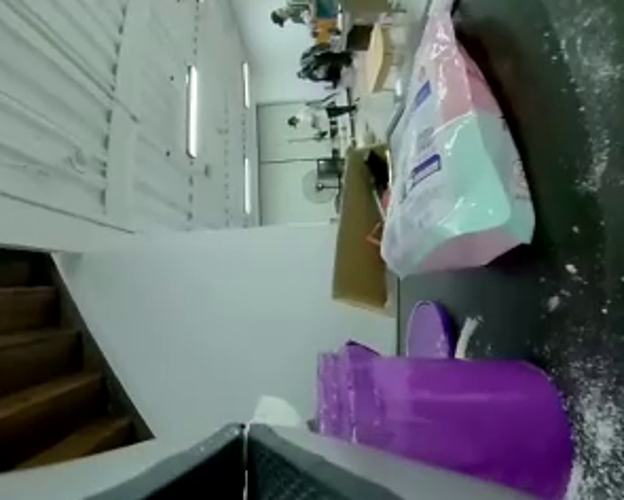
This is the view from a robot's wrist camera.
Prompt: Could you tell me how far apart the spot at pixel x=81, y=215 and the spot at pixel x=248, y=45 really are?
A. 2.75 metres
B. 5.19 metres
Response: B

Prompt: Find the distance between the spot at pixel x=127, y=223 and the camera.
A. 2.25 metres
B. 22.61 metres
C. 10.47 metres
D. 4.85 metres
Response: A

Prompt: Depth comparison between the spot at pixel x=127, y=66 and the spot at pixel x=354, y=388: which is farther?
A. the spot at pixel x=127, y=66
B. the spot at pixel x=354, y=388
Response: A

